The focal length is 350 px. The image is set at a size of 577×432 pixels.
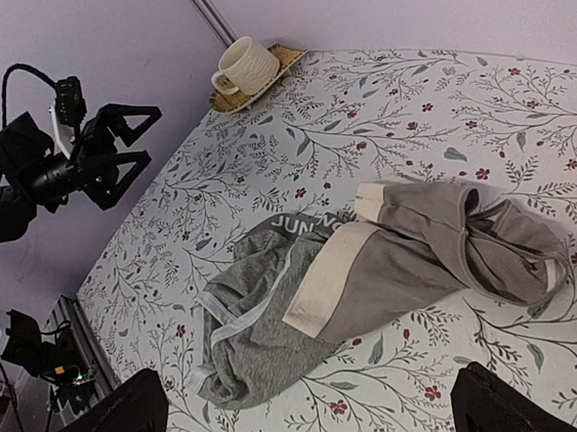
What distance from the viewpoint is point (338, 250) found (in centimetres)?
32.5

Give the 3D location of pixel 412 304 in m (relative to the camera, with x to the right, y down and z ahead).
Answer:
(0.112, 0.081, 0.297)

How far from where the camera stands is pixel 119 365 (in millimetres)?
466

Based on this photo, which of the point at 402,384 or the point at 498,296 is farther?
the point at 402,384

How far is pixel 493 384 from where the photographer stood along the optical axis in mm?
73

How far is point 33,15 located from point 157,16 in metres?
0.28

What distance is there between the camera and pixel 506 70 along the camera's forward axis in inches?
15.70

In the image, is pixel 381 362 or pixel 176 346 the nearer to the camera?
pixel 381 362

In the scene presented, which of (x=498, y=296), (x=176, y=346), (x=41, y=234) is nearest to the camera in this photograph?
(x=498, y=296)

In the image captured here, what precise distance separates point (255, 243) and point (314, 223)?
0.07m

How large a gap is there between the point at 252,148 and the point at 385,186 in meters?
0.30

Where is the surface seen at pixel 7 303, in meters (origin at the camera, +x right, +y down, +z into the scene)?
(-0.631, 0.196, 0.591)

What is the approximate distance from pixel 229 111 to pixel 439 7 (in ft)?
1.35

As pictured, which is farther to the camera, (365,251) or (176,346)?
(176,346)

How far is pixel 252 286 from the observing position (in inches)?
16.05

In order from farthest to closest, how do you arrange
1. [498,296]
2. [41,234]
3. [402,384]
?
[41,234]
[402,384]
[498,296]

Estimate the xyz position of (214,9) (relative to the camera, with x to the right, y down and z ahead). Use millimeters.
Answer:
(-181, -491, 722)

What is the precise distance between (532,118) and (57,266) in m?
0.91

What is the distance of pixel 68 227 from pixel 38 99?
282mm

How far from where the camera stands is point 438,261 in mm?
306

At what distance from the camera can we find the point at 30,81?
0.52 meters

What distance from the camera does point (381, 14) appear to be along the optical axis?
0.50 metres

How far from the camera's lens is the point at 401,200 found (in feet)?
1.12
